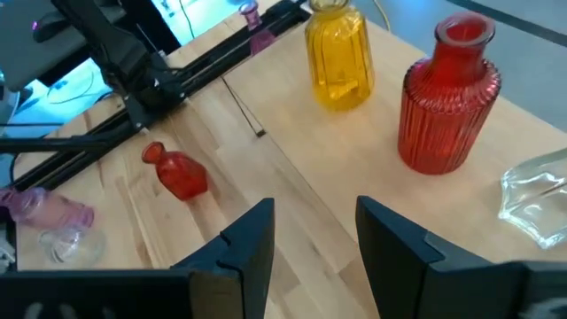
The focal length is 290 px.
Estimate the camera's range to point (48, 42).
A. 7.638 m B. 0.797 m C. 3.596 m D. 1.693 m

B.

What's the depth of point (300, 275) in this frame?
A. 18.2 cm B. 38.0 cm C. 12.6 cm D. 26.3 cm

B.

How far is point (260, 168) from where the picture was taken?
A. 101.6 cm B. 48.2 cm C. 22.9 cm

B.

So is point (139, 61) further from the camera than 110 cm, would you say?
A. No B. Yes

A.

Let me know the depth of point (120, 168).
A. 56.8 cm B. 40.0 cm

A.

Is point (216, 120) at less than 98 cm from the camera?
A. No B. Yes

B.

